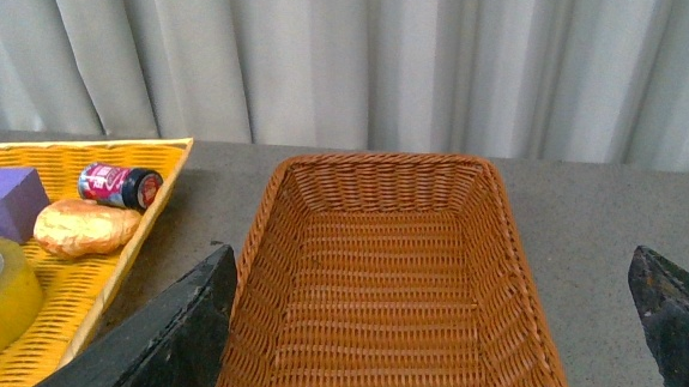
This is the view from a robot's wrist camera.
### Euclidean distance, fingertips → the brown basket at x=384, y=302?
13.8 inches

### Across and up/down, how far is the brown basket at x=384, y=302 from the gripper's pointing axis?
0.3 inches to the left, 10.5 inches down

